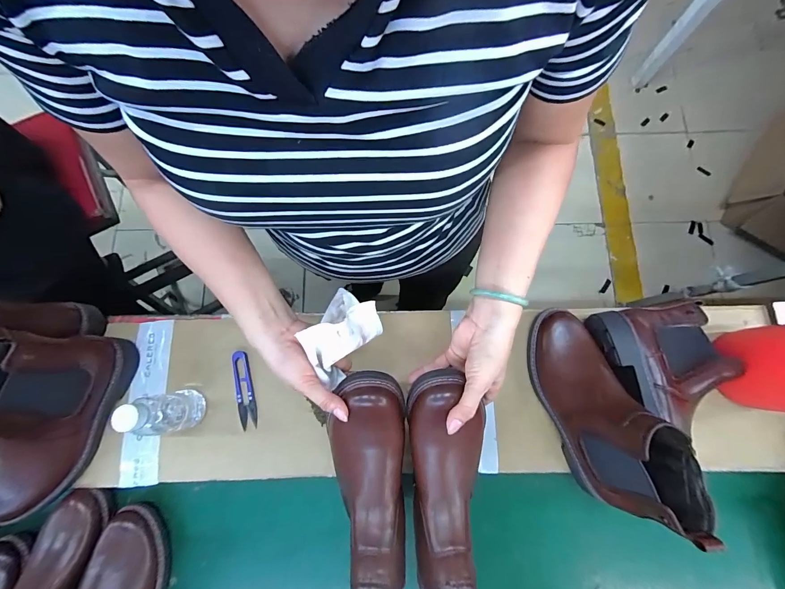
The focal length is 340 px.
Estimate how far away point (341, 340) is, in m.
0.345
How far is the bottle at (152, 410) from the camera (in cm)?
46.6
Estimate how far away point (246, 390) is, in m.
0.533
